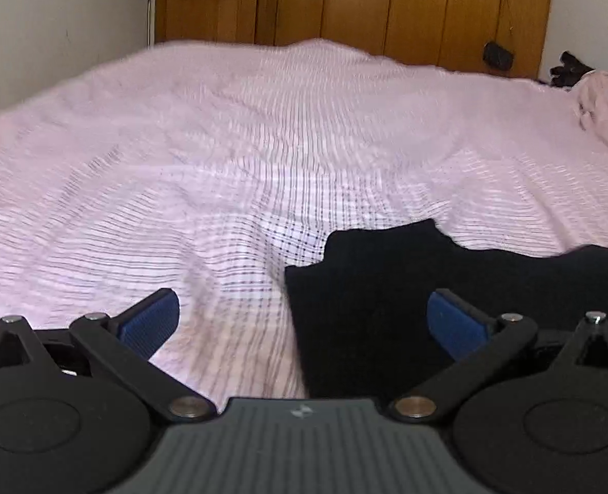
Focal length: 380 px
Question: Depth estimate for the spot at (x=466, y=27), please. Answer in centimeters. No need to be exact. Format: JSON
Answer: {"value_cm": 231}

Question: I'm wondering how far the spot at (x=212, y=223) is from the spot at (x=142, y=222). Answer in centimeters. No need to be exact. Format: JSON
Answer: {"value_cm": 7}

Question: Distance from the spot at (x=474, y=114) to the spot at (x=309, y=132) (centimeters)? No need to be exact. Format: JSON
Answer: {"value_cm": 43}

